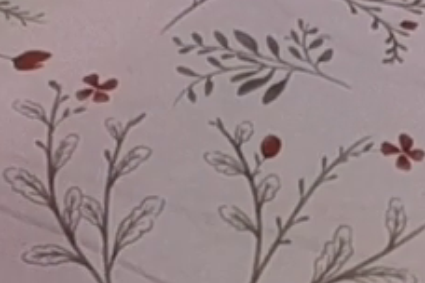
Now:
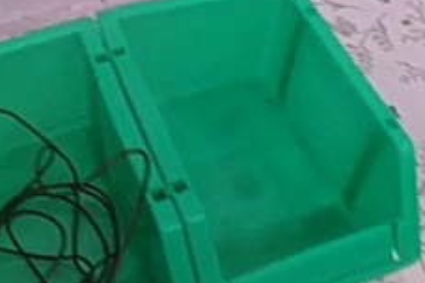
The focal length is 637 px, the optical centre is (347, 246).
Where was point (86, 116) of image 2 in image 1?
out of view
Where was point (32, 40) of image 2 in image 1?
out of view
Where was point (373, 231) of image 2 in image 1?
out of view
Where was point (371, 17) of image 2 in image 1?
out of view
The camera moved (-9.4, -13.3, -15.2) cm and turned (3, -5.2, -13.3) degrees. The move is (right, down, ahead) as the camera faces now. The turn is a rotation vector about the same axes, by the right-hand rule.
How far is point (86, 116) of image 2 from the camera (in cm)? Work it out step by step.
Same point in image 1: out of view, so can't triangulate
Estimated depth ~ 35.4 cm
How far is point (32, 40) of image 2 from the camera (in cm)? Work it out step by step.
Same point in image 1: out of view, so can't triangulate
Estimated depth ~ 28.9 cm
